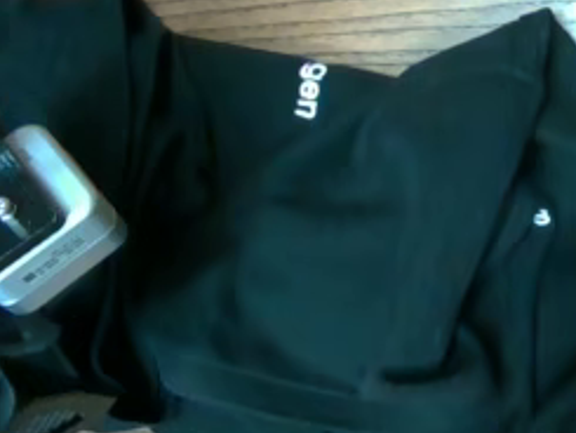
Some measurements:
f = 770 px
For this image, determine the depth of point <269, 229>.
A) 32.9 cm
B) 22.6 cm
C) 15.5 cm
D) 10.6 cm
A)
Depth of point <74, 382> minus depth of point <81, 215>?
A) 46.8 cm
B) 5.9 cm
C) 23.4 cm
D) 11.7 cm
B)
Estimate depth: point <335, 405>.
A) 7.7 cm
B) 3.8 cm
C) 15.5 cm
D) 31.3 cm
D)
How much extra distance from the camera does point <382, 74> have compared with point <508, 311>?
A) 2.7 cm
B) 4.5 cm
B)
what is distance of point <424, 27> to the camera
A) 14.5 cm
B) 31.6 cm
B)
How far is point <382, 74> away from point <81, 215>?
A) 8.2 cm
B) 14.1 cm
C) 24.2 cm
B)
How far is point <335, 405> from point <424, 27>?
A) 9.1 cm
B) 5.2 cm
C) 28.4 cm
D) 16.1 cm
D)
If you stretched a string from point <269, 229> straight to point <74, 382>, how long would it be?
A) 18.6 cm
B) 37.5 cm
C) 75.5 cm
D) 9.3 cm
D)
